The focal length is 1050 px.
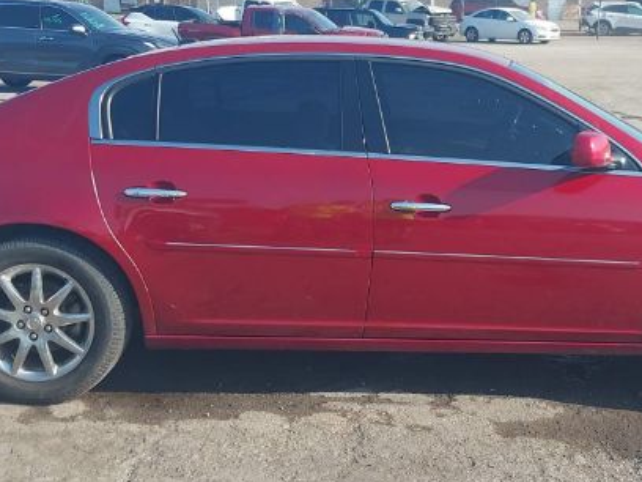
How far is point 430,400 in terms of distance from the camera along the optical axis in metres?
4.77

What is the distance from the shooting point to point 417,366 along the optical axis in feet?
17.1

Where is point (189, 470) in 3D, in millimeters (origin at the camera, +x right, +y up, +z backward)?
(-498, -873, -4133)

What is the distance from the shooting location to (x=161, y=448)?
432 cm

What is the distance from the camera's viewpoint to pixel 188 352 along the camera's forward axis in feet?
17.9

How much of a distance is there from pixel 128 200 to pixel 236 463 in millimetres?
1219

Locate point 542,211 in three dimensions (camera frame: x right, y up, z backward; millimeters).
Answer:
(948, 124, -4453)

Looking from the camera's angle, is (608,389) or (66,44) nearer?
(608,389)

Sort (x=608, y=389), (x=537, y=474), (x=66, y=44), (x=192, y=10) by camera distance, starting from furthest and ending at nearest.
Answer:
(x=192, y=10), (x=66, y=44), (x=608, y=389), (x=537, y=474)

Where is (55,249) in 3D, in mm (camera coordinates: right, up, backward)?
(-1131, -33, -4616)

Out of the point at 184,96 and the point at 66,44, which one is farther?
the point at 66,44

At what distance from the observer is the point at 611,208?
4445 millimetres

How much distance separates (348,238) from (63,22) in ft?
51.9

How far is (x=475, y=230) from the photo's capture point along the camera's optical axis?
4463 millimetres

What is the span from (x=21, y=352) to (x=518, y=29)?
38.7m

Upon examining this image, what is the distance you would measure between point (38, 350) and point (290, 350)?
1.12m

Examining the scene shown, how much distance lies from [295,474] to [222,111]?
5.37 feet

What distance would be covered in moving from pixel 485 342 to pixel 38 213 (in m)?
2.01

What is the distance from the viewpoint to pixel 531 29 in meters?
41.2

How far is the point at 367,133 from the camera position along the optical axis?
4619 millimetres

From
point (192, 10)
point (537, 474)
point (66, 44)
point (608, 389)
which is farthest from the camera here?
point (192, 10)

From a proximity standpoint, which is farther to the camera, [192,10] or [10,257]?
[192,10]

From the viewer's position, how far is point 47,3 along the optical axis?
19.4 meters
